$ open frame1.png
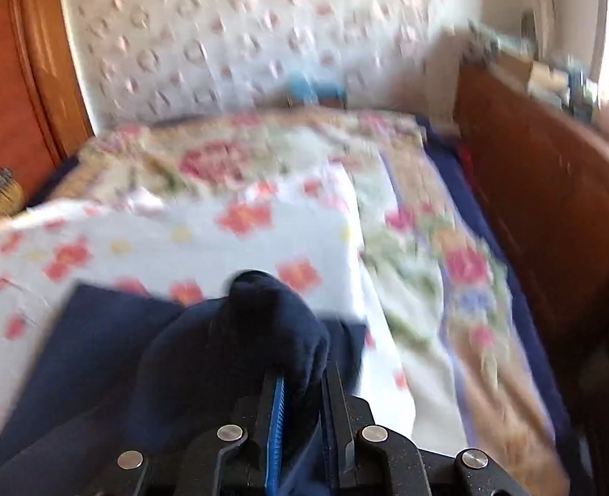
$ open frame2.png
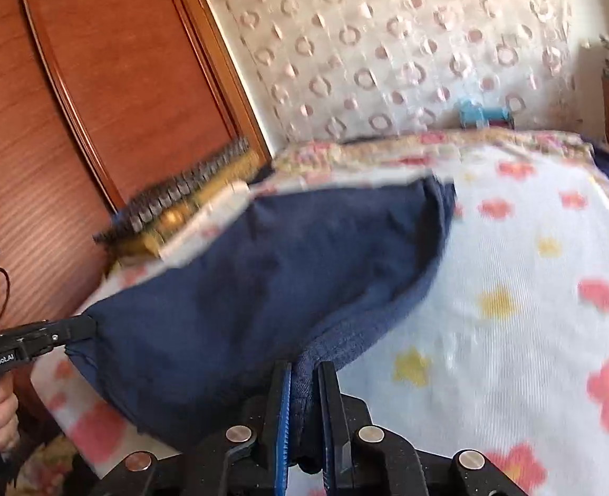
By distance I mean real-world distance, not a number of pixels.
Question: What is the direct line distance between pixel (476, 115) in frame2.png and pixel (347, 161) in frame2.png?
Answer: 891 mm

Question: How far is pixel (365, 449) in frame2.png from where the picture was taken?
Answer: 70 mm

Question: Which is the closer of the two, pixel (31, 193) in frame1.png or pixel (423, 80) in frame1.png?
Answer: Pixel (31, 193) in frame1.png

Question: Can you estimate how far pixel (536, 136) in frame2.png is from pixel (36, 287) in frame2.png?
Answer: 1815 mm

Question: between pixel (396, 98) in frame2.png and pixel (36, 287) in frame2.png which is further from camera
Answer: Pixel (396, 98) in frame2.png

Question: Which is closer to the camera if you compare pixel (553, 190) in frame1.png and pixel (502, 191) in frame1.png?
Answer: Pixel (553, 190) in frame1.png

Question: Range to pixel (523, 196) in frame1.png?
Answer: 1084 mm

